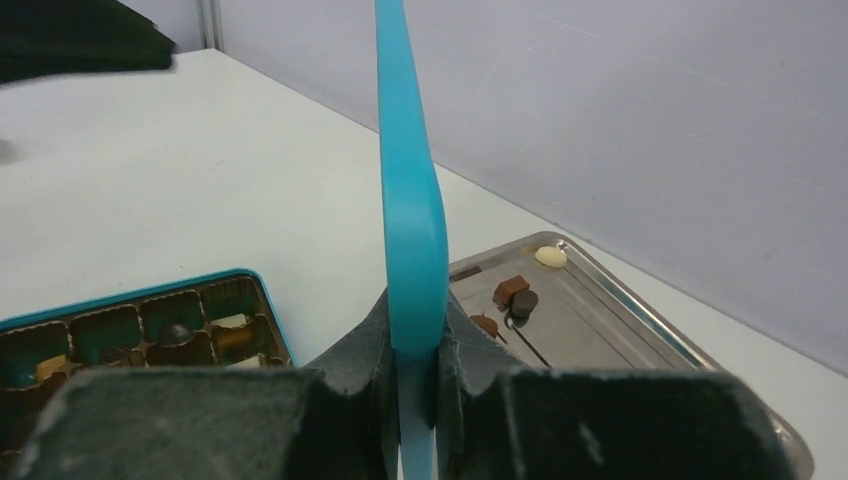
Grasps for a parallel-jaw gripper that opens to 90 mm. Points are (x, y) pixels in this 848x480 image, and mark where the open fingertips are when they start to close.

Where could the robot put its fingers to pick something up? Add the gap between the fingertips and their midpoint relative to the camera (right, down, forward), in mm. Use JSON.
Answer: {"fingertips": [[486, 307], [543, 293]], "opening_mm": 80, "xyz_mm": [105, 65, 479]}

